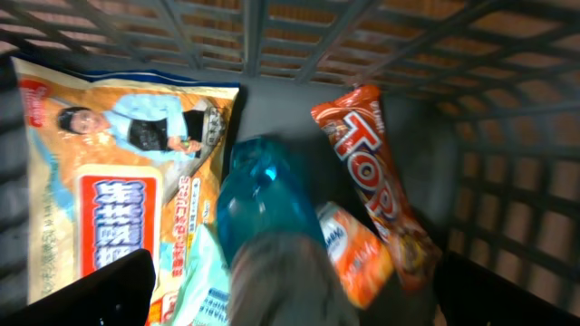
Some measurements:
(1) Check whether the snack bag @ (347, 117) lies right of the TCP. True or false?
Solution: True.
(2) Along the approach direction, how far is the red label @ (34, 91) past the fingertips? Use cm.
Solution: 10.1
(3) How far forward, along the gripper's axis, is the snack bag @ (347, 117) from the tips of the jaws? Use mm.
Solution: 141
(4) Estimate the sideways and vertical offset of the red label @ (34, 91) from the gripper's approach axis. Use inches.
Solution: 5.9 left, 1.4 up
